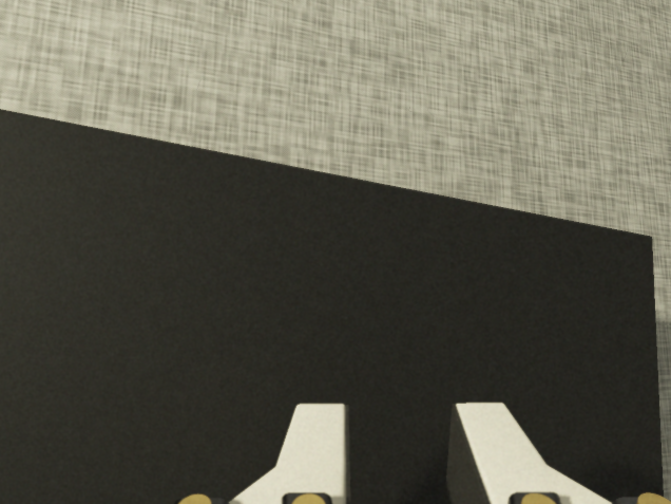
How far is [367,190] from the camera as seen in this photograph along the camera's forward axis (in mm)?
127

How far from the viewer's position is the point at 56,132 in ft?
0.343

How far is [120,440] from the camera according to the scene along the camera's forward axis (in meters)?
0.100

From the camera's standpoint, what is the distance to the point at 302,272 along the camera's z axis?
118 mm

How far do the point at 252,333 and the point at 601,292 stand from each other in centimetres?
10.7

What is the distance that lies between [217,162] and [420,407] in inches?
3.10

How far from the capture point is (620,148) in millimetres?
259

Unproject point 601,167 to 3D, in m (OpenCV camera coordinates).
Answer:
(0.139, -0.044, 0.252)

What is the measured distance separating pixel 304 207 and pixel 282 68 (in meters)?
0.105

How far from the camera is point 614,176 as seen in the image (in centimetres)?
25.4

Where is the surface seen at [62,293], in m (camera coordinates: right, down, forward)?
(-0.057, 0.009, 0.100)

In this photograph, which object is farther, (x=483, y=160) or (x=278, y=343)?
(x=483, y=160)

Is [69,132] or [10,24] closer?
[69,132]

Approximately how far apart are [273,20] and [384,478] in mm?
179

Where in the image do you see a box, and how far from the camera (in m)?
(285, 306), 0.115 m

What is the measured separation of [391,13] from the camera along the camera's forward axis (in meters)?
0.224

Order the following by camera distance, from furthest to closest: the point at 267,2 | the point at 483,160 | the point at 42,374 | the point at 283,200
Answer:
the point at 483,160, the point at 267,2, the point at 283,200, the point at 42,374

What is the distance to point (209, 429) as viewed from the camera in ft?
0.347
